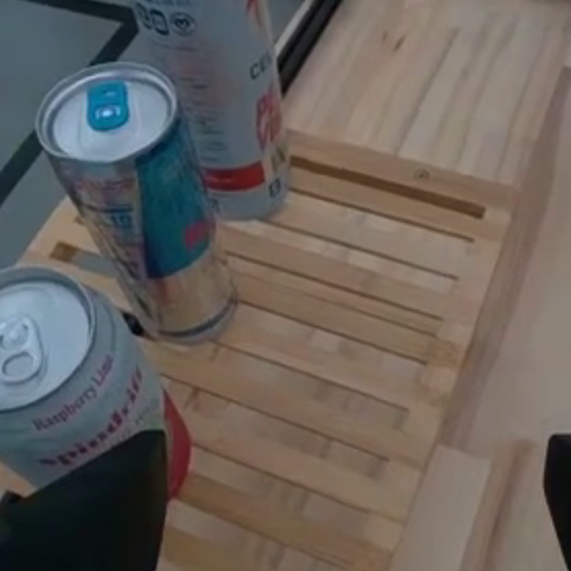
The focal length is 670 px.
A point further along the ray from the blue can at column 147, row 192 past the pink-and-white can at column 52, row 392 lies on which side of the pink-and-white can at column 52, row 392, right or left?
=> left
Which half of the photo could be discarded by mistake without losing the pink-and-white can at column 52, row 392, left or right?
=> right
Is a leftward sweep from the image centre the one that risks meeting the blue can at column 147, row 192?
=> yes
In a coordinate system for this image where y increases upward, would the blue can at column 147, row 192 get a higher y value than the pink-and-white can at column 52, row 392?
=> yes
